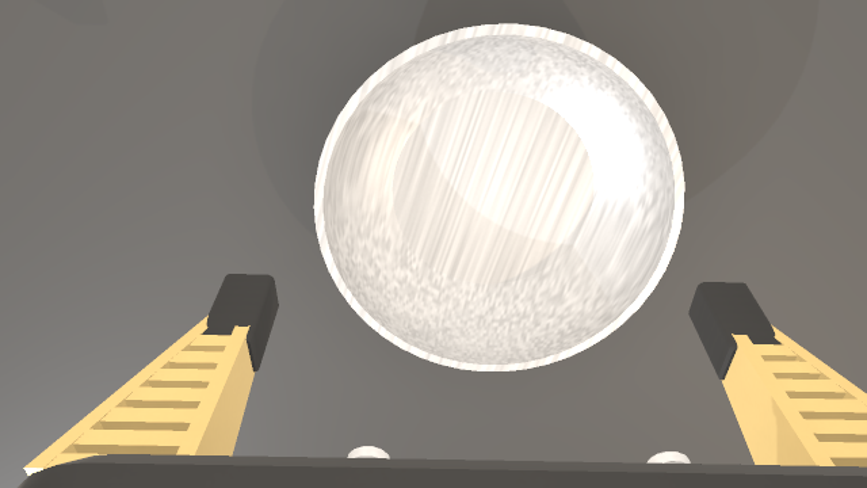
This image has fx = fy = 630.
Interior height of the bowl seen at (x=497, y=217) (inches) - 0.7 inches
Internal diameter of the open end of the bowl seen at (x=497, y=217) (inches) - 3.4 inches
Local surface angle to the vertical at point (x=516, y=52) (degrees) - 43°
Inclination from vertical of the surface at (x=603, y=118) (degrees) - 53°
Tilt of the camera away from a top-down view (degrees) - 23°
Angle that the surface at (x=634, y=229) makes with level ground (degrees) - 45°
